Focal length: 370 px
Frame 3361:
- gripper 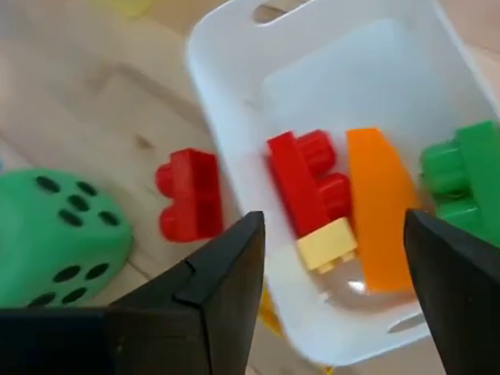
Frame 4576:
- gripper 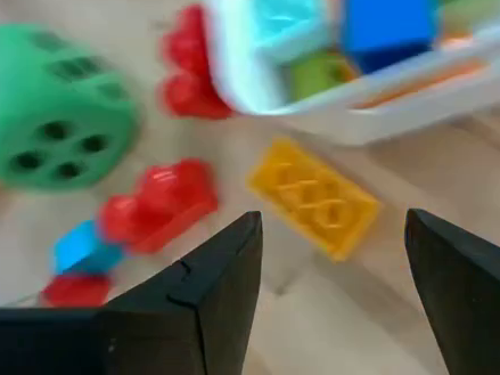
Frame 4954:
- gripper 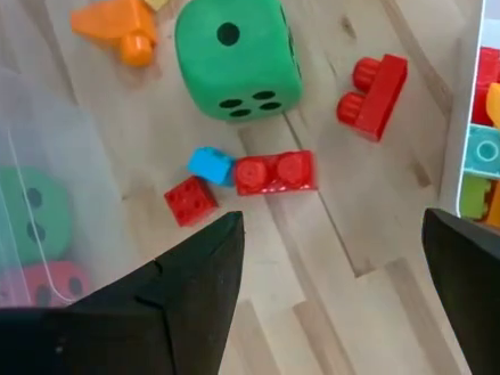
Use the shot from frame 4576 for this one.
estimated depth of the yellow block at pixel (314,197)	177mm.
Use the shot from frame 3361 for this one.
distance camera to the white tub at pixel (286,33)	246mm.
